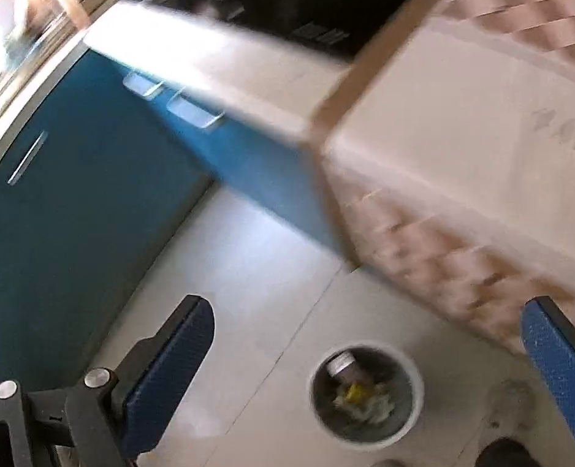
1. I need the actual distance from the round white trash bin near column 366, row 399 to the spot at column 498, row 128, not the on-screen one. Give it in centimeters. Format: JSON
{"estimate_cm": 72.2}
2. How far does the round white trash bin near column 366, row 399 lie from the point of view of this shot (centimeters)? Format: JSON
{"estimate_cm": 82.6}
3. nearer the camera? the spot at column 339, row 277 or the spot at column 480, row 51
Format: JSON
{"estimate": "spot at column 480, row 51"}
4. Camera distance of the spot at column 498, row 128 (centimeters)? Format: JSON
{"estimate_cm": 29.9}
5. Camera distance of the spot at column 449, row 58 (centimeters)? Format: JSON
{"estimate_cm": 34.8}
